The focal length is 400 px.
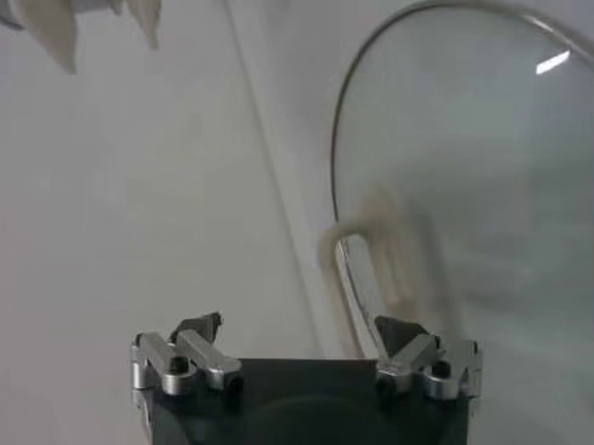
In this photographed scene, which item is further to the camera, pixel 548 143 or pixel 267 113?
pixel 267 113

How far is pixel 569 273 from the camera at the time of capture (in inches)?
6.62

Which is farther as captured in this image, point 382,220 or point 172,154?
point 172,154

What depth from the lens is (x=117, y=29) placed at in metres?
0.541

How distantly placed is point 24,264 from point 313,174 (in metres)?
0.409

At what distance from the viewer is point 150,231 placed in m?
0.552

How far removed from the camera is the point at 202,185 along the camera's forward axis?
56.8 cm

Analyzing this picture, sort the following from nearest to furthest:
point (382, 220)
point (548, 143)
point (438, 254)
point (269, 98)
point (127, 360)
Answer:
point (548, 143), point (438, 254), point (382, 220), point (269, 98), point (127, 360)

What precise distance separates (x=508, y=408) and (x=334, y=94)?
24.7 centimetres

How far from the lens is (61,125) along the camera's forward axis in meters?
0.526

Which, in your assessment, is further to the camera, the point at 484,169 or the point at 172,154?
the point at 172,154

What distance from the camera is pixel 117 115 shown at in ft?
1.779

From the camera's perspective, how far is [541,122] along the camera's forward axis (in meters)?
0.161

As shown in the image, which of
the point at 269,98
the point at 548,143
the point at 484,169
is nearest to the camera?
the point at 548,143

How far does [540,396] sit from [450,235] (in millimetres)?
93

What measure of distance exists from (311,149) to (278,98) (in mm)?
95

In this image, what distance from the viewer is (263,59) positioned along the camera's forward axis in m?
0.477

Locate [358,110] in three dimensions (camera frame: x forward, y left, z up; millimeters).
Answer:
(293, -45, 82)

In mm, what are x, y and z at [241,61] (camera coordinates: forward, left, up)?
(572, 81, 233)

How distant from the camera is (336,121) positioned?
0.335 meters

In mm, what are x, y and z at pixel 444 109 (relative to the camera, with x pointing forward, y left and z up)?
(208, -76, 58)

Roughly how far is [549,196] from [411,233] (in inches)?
4.49

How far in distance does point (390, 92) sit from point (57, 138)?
47.3 centimetres
